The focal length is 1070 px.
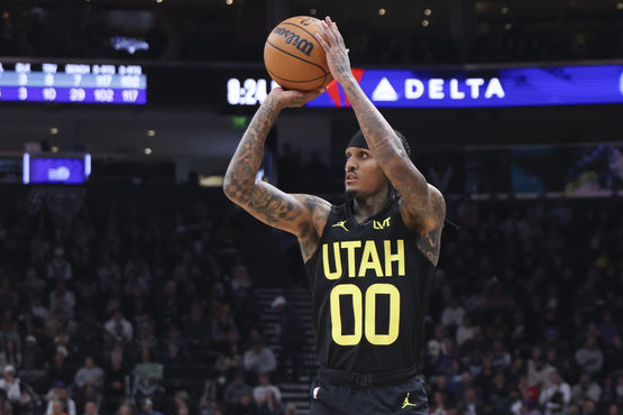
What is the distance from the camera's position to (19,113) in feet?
79.7

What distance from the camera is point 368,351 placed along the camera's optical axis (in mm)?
4118

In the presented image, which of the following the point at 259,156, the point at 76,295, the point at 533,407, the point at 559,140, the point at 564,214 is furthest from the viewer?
the point at 559,140

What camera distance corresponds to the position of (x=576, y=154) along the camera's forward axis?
68.4ft

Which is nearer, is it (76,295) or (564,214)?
(76,295)

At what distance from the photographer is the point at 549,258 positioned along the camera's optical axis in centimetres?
1987

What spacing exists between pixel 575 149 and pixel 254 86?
637 cm

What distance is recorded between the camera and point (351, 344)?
4141 millimetres

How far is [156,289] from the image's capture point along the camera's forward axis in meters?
17.9

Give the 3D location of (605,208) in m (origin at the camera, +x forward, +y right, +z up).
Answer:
(21.15, 5.80, -0.01)

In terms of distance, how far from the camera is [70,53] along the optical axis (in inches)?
799

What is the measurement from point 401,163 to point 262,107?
0.66 meters

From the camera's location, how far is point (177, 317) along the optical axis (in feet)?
56.9

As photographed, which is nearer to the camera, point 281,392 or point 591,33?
point 281,392

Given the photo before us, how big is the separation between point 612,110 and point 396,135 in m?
17.5

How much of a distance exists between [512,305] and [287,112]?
270 inches

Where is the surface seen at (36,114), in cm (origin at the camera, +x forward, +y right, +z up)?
(2428, -626, 211)

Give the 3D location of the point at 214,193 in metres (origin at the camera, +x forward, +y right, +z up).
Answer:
(22.30, -2.02, 0.29)

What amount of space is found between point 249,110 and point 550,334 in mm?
6926

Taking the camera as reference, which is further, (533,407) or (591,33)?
(591,33)

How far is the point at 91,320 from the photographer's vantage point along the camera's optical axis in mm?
16498

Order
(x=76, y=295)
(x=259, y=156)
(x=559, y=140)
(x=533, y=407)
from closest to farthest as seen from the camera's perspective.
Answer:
1. (x=259, y=156)
2. (x=533, y=407)
3. (x=76, y=295)
4. (x=559, y=140)

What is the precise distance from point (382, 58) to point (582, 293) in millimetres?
5958
